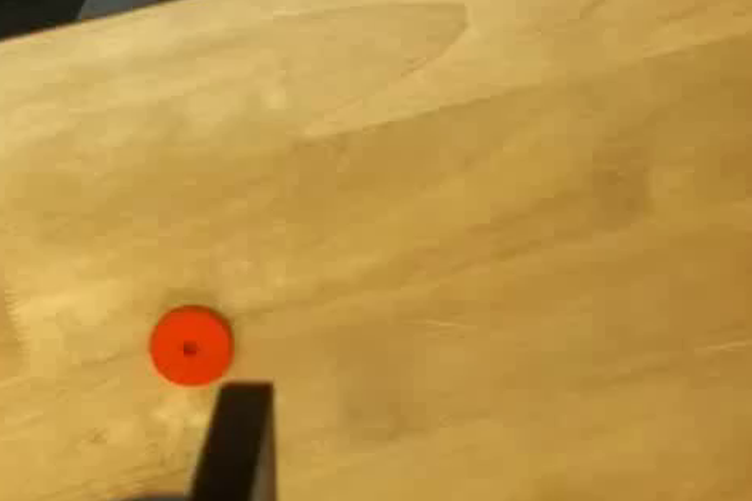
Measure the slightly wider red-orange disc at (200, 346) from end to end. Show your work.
Physical span ≈ 3.6 cm
Edges: (150, 346), (232, 346)
Span in the image = 232 - 150 = 82 px
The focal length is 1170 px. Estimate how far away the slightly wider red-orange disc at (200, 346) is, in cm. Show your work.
Depth = focal length · physical span / span in the image = 1170 · 3.6 / 82 = 51.4 cm
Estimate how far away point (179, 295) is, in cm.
52.6
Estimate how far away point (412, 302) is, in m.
0.545
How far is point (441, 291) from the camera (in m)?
0.545
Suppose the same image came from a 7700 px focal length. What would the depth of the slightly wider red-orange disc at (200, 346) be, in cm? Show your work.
Depth = focal length · physical span / span in the image = 7700 · 3.6 / 82 = 338.0 cm
